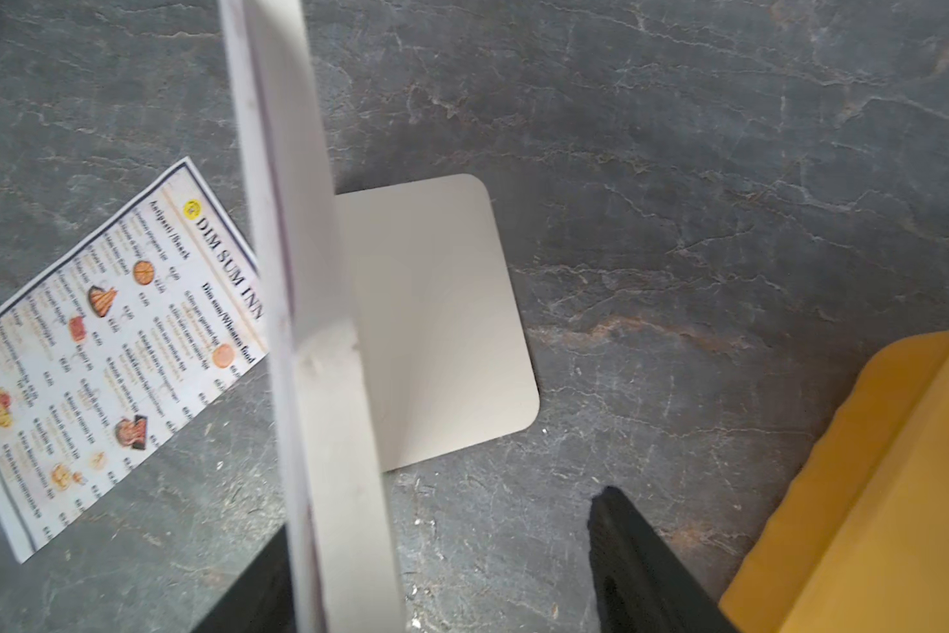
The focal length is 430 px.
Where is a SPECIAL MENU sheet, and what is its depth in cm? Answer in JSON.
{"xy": [74, 381], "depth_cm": 27.8}
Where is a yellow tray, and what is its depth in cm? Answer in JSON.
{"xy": [920, 564], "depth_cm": 22.9}
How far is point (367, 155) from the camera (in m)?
0.292
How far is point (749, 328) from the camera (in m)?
0.258
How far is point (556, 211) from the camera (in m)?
0.278
